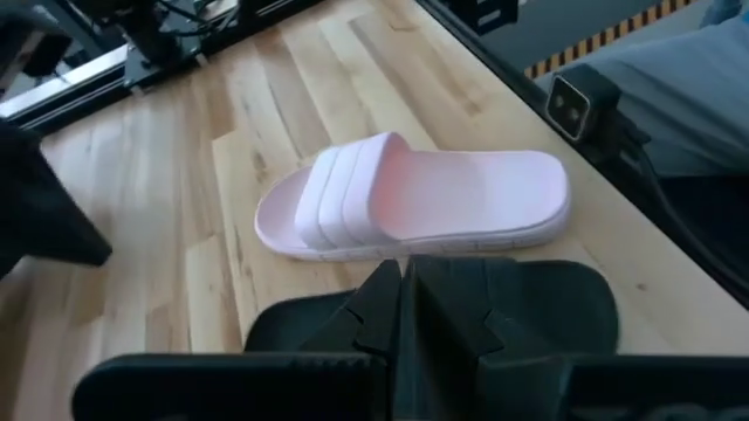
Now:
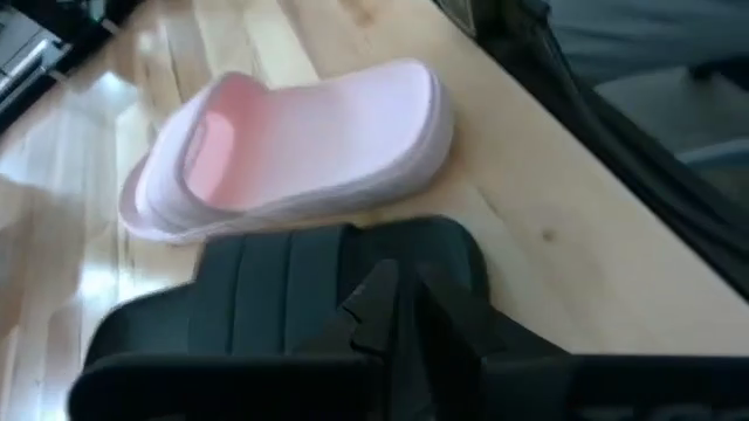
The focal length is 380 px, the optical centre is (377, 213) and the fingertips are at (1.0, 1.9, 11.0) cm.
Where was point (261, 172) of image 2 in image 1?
[409, 212]
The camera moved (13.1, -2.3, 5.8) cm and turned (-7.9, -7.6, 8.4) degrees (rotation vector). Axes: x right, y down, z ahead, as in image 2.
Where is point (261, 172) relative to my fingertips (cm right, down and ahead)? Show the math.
Same point in image 1: (409, 212)
Lens distortion: small
With the camera's turn undone = (409, 212) rotated by (7.9, 7.6, -8.4) degrees = (457, 150)
Parallax in x = 457 − 261 = 196 px
Pixels from centre = 457 − 377 = 80 px
Depth = (focal length × move right − pixels from centre × move ahead) / parallax = (380 × 13.1 − 80 × 5.8) / 196 = (4978 − 464) / 196 = 4514 / 196 = 23.0 cm
Right of the camera = (x − centre x) × depth / focal length = (261 − 377) × 23.0 / 380 = -7.0 cm
Down from the camera = (y − centre y) × depth / focal length = (172 − 213) × 23.0 / 380 = -2.5 cm
Offset = (right, down, depth) − fingertips = (-7.0, -2.5, 23.0) − (1.0, 1.9, 11.0) = (-8.0, -4.4, 12.0) cm
Between the fingers? no
